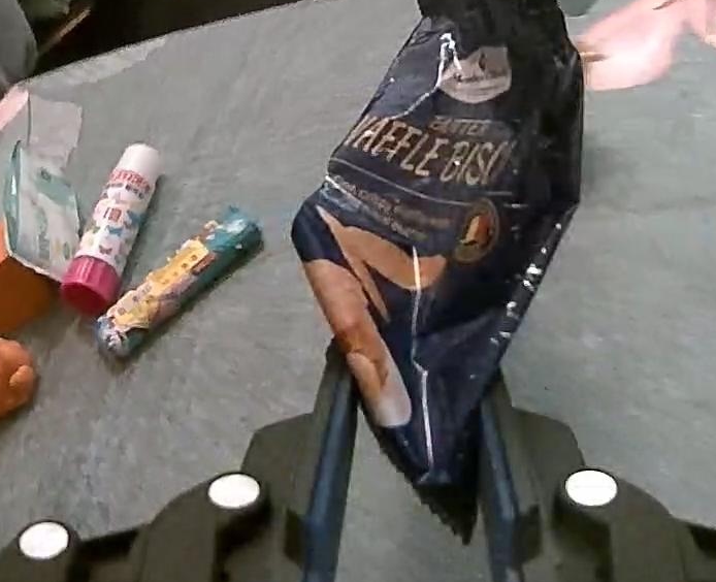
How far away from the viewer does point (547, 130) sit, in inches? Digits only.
4.5
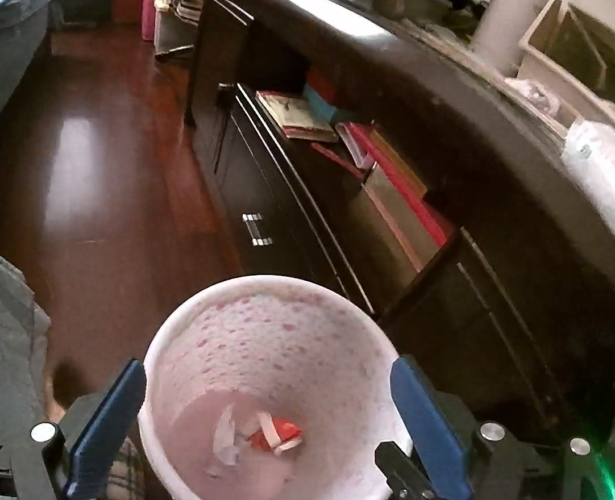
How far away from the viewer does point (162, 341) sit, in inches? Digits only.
8.9
